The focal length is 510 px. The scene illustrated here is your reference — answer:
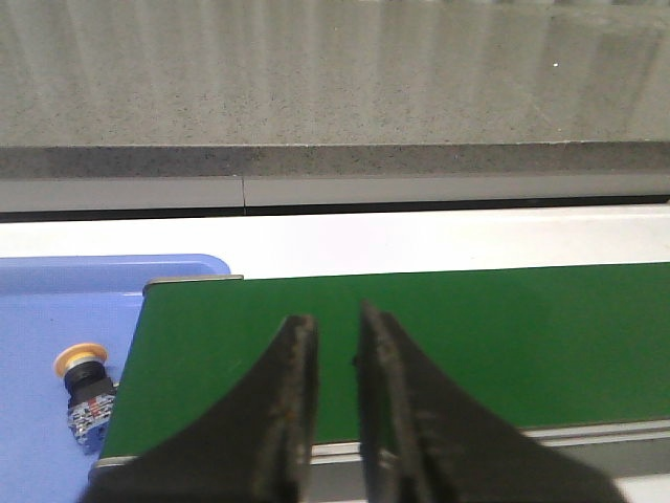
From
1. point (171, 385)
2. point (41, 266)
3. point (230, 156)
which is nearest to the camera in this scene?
point (171, 385)

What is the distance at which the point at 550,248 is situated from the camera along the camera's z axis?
0.571m

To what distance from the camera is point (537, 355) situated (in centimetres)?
36.9

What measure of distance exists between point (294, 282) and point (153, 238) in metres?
0.225

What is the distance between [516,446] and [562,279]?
41.0cm

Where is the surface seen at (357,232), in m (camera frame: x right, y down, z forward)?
(0.025, 0.004, 0.589)

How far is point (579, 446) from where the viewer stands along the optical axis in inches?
13.06

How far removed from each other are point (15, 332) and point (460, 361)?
379 millimetres

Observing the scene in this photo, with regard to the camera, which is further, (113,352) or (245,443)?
(113,352)

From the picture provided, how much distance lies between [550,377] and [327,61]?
559 mm

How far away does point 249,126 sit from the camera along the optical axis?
58.5 cm

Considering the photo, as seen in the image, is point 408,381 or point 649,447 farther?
point 649,447

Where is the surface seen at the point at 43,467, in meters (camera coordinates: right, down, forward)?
(-0.202, 0.166, 0.357)

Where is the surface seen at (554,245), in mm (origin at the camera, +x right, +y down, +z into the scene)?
(244, 19, 576)

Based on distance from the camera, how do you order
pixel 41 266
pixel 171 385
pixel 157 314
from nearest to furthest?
pixel 171 385, pixel 157 314, pixel 41 266

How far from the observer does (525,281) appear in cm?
43.1

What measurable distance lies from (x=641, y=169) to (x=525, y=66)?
236 mm

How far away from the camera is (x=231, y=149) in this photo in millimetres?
551

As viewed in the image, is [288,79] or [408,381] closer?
[408,381]

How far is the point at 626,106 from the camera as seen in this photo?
0.659 meters

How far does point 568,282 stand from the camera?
432 millimetres

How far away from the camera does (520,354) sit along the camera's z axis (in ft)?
1.212

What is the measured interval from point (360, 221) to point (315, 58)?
29.9 cm
